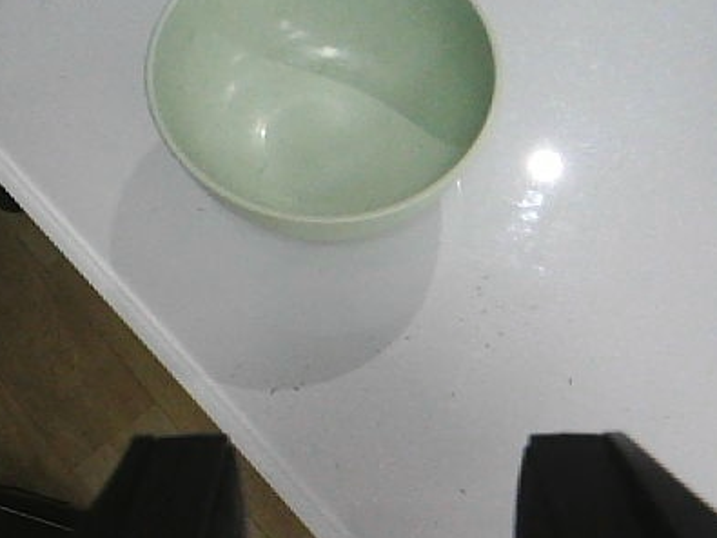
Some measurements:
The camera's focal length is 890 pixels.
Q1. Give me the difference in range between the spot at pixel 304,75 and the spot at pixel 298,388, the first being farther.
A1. 0.055 m

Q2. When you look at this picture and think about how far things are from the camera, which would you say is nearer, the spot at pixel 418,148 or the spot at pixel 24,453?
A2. the spot at pixel 418,148

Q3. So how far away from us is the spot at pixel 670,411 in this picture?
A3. 0.353 m

